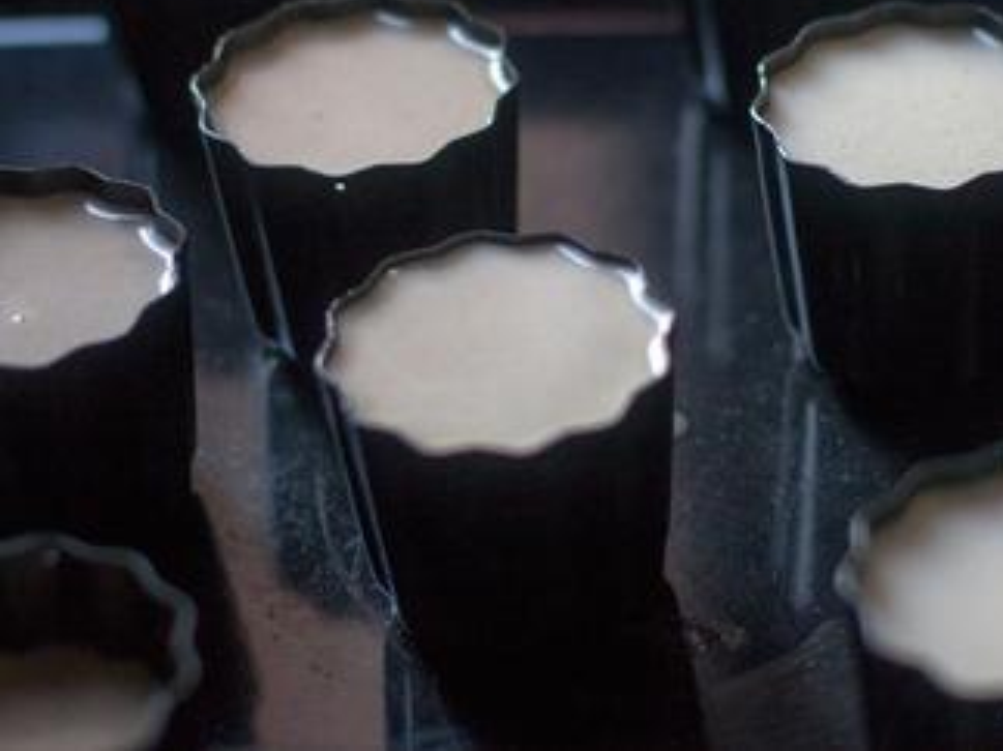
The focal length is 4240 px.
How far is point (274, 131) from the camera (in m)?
0.729
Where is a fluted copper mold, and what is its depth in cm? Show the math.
Location: (520, 504)
Endpoints: (467, 234), (548, 640)
Apparent size = sqrt((548 - 467)^2 + (640 - 234)^2) = 414 px
Real size: about 6.4 cm
Distance from the camera = focal length * real size / apparent size = 4240 * 6.4 / 414 = 65.5 cm
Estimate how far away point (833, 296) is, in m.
0.710
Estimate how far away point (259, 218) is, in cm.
71.5
